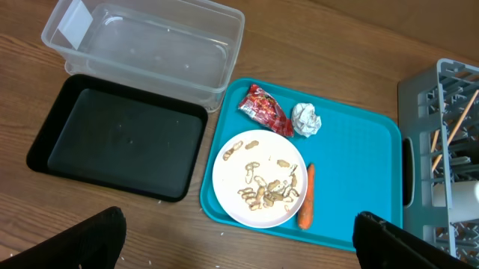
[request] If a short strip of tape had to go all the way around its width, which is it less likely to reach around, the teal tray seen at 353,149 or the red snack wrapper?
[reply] The teal tray.
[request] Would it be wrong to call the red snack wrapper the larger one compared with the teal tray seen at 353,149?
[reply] Yes.
